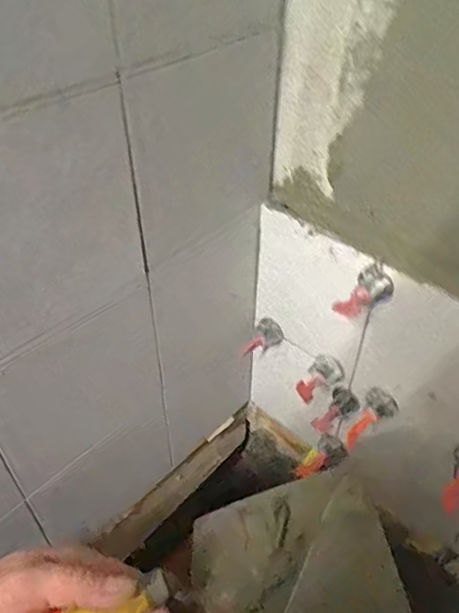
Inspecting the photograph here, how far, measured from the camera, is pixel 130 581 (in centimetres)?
32.1

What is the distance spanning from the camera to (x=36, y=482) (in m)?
0.415

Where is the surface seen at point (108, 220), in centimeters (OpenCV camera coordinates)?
(-8.1, -5.7, 34.5)

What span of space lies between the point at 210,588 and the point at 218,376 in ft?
0.834

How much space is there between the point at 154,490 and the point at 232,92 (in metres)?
0.445

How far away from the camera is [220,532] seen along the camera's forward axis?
40.0cm

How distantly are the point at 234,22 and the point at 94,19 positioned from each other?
0.108 metres

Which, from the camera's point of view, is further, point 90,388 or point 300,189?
point 300,189

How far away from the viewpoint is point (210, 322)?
21.12 inches

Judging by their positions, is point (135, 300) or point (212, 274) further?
point (212, 274)

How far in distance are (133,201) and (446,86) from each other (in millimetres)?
219

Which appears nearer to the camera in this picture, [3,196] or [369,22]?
[3,196]

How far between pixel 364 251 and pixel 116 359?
22.5 cm

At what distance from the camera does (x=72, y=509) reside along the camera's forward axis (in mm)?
475

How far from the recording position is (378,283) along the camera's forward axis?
413 millimetres

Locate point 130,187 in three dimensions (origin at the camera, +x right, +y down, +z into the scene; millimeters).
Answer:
(-65, -79, 340)

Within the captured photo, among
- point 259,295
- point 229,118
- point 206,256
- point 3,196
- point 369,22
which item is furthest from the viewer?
point 259,295

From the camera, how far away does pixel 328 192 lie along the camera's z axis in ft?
1.450

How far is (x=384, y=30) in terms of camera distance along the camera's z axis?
344 millimetres

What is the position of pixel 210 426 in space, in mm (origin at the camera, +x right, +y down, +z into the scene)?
(-22, 146, 626)

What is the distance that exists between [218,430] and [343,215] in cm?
32.6

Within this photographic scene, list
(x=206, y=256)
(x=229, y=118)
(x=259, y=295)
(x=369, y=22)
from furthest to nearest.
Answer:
(x=259, y=295), (x=206, y=256), (x=229, y=118), (x=369, y=22)

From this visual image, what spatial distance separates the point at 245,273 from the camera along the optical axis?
518mm
